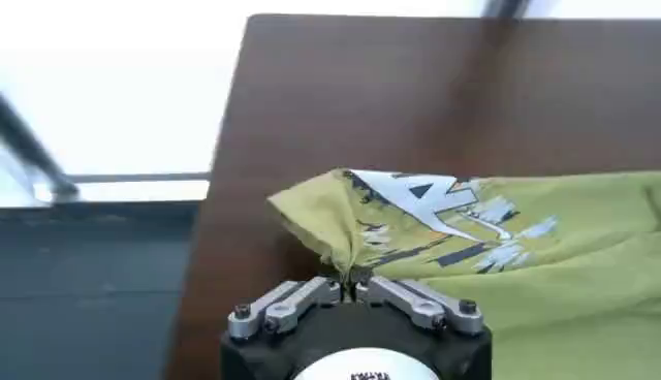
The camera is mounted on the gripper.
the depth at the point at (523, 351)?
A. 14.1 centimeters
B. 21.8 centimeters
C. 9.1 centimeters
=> B
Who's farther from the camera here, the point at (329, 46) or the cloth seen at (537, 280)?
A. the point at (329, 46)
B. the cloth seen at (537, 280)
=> A
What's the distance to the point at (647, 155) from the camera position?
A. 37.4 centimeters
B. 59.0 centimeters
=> A
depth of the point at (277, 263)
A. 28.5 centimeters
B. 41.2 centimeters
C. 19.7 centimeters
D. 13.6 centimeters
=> A
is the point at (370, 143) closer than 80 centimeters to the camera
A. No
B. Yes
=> B
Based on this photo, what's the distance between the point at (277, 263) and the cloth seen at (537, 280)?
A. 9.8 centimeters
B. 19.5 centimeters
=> B
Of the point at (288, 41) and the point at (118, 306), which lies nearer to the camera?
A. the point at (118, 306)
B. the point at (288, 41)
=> B
